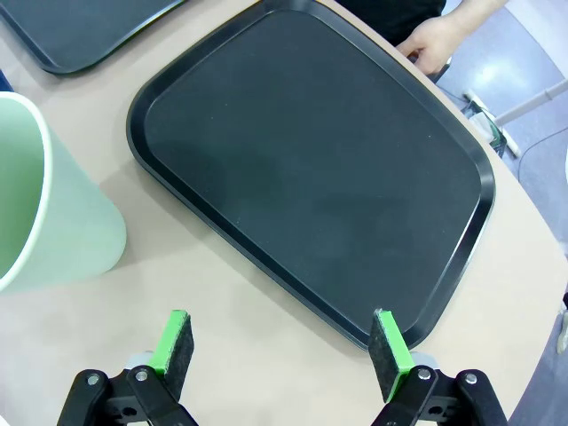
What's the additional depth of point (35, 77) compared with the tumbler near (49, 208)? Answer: 14.6 centimetres.
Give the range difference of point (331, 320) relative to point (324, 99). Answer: -4.4 centimetres.
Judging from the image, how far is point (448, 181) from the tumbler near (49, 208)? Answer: 34.7 centimetres.
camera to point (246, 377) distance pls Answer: 24.7 centimetres.
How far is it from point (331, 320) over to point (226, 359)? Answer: 9.3 centimetres.
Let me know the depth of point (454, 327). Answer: 29.7 centimetres.
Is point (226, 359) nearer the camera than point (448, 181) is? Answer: Yes.
